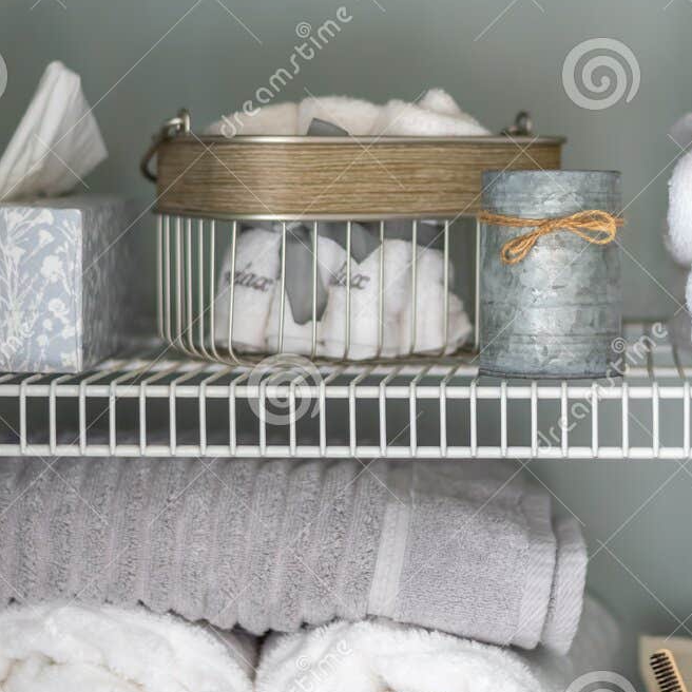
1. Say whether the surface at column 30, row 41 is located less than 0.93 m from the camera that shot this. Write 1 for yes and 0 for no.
0
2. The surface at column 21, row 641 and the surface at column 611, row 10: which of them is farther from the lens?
the surface at column 611, row 10
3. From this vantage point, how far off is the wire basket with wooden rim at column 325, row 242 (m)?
1.59 m
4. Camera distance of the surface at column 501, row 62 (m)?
1.82 m
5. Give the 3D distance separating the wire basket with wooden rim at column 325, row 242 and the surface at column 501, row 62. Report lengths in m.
0.28 m
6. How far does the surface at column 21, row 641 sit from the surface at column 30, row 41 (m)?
0.46 m
